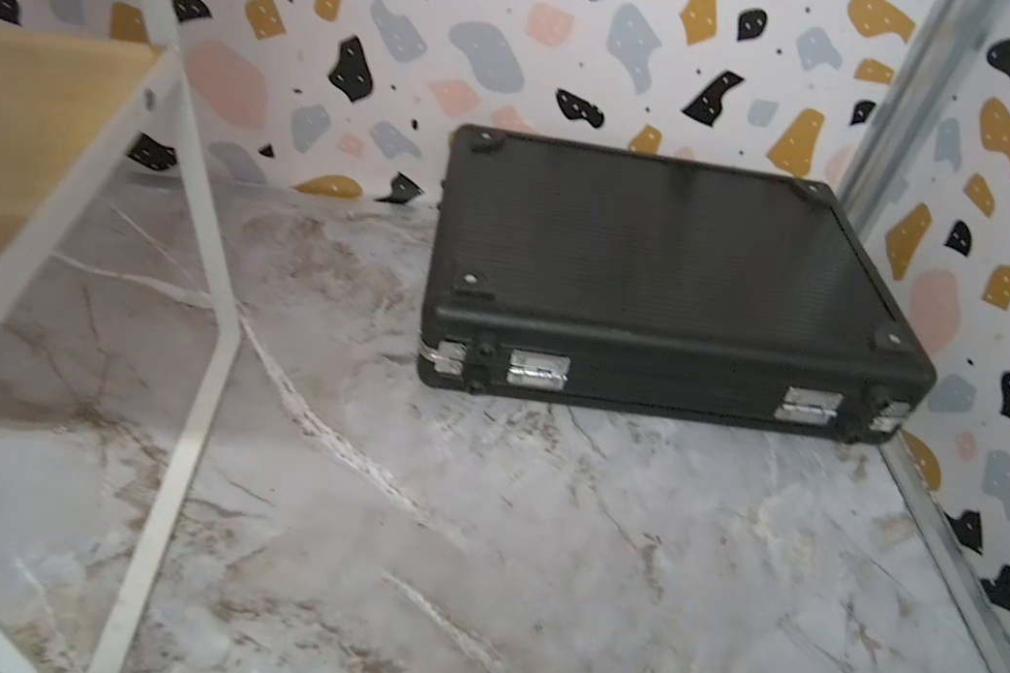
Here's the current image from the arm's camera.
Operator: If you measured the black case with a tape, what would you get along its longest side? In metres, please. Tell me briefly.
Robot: 0.287 m, roughly.
